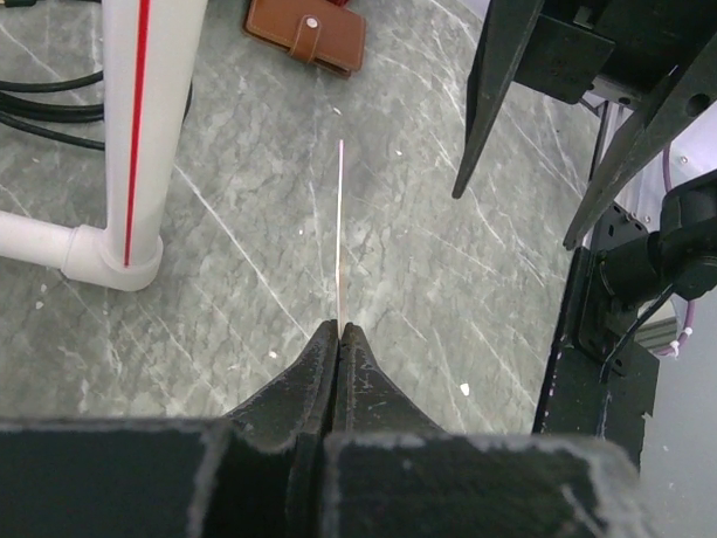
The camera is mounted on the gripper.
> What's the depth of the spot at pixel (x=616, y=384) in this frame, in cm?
47.7
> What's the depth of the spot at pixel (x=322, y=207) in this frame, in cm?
41.0
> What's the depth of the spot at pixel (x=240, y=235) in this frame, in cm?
37.0
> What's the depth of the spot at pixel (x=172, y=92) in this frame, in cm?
15.7
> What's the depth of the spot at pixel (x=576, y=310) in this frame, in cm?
49.0
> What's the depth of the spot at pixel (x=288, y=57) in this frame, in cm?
44.9
